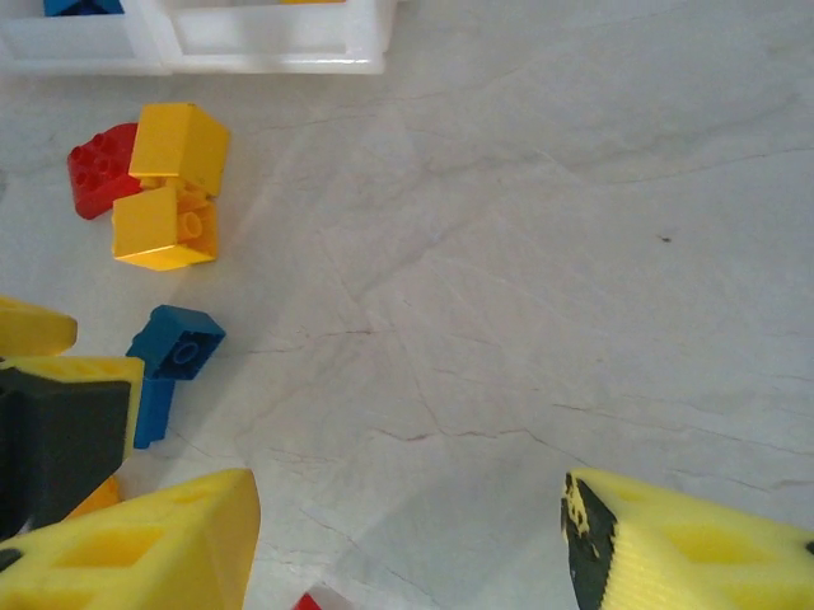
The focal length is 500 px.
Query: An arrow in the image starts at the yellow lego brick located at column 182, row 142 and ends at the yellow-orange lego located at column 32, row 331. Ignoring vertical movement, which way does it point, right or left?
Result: left
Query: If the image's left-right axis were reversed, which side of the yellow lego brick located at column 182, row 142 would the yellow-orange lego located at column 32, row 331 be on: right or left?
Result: right
